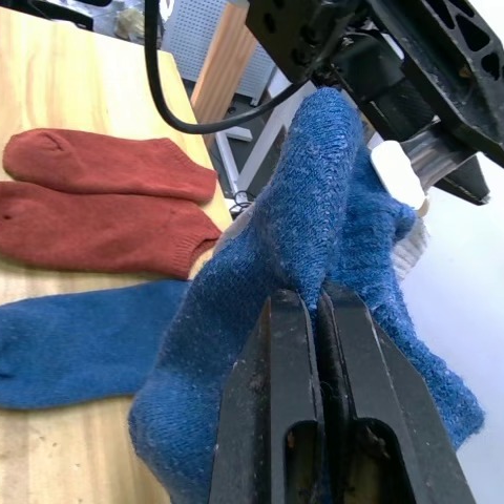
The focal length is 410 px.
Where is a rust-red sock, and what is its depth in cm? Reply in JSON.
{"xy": [59, 160], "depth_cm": 36.4}
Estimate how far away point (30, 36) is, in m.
0.495
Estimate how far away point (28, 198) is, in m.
0.328
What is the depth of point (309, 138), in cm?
10.9
